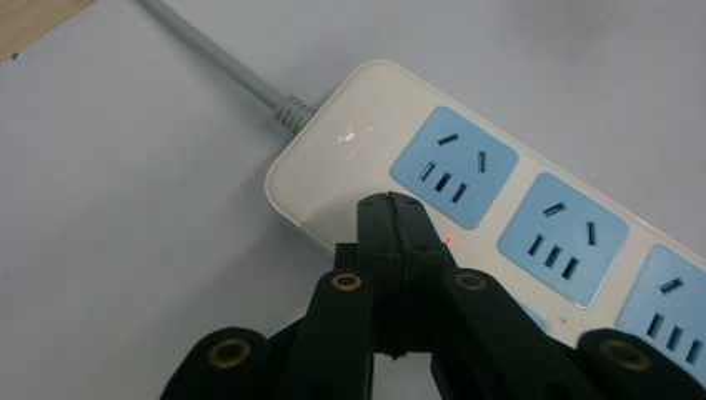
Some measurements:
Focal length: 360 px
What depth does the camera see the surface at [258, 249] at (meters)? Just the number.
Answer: 0.144
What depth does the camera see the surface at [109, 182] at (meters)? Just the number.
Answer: 0.150
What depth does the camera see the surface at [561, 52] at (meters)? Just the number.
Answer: 0.171
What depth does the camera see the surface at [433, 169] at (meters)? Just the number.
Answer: 0.123
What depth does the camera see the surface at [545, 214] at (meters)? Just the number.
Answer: 0.120
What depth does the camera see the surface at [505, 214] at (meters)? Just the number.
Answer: 0.120
